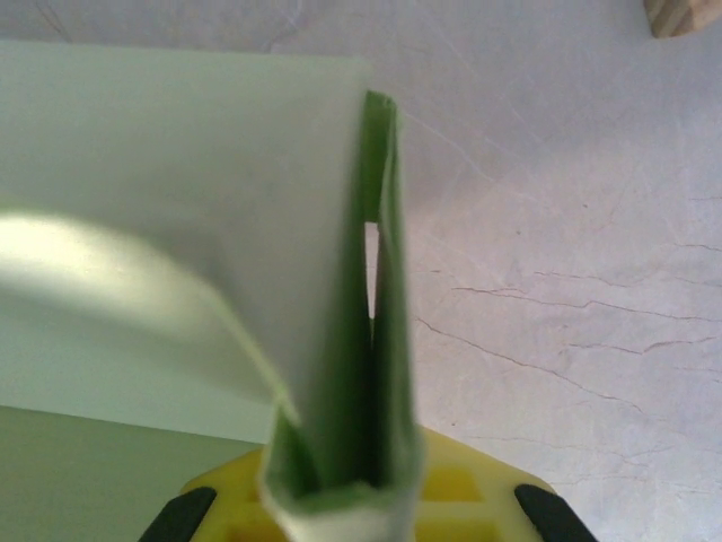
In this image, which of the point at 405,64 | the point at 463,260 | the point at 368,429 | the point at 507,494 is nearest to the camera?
the point at 507,494

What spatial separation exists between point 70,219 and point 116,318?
0.032 metres

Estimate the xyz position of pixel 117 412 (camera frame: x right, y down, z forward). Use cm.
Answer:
(-8.2, 4.8, 15.2)

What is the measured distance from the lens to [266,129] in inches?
5.03

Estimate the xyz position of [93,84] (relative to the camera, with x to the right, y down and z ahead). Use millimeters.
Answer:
(-75, -54, 125)

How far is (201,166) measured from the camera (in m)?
0.129

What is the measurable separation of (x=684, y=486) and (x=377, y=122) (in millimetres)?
207

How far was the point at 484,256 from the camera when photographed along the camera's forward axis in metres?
0.142

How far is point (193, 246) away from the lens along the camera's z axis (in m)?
0.128

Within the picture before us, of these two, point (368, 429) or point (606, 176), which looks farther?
point (606, 176)

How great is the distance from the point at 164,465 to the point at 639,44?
7.89 inches

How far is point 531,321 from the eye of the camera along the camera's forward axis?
15.3cm

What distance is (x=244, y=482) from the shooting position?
6.5 centimetres

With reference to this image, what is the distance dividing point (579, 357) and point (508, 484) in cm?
11.5

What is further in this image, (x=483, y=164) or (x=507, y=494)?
(x=483, y=164)

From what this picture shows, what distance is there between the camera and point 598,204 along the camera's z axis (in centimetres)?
14.1

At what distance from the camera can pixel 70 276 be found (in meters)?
0.130
